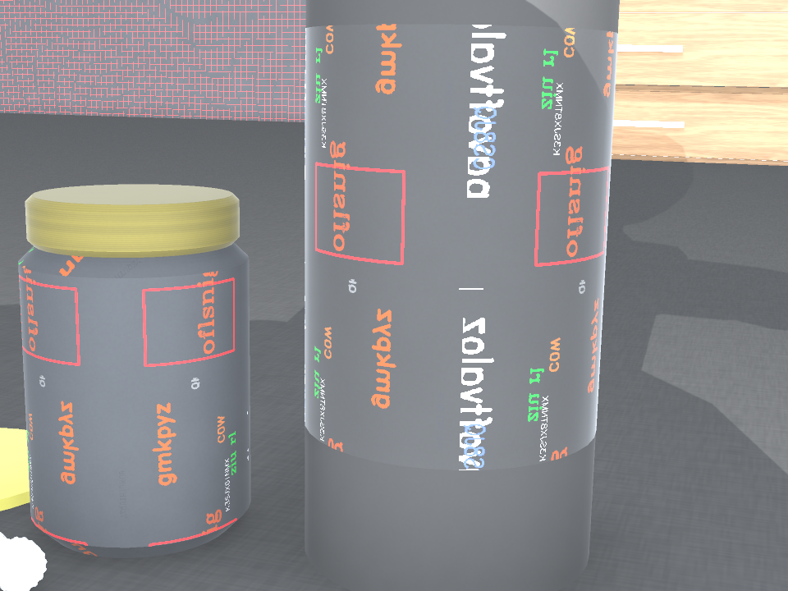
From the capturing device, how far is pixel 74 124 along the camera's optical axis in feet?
10.09

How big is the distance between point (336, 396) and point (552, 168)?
3.36 inches

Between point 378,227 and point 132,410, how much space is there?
0.09 m

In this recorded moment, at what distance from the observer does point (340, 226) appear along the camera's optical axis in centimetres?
29.4

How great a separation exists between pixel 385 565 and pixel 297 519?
64mm

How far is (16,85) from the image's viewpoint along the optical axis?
3.80m

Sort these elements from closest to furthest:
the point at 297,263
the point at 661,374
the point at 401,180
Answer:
the point at 401,180 < the point at 661,374 < the point at 297,263

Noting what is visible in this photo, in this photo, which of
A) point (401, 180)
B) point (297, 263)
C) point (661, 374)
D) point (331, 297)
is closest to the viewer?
point (401, 180)

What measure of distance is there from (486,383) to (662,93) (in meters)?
1.82

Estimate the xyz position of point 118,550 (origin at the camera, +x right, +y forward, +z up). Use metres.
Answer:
(-0.081, 0.323, -0.075)

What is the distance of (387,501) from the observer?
0.978 feet

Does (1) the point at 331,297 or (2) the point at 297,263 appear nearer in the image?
(1) the point at 331,297

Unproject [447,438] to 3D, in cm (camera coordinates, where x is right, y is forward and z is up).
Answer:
(1.4, 29.0, -3.8)

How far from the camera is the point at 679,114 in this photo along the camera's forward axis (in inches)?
78.84

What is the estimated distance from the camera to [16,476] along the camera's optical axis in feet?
1.25

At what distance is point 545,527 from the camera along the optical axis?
30.4cm

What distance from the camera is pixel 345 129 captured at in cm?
28.7

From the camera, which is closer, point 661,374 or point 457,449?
point 457,449

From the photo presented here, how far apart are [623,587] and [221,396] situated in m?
0.13

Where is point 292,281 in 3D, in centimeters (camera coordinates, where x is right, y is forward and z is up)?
(-7.2, 77.7, 1.0)

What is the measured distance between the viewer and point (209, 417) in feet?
1.07

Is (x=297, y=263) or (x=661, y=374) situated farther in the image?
(x=297, y=263)

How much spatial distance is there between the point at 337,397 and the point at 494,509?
0.171ft
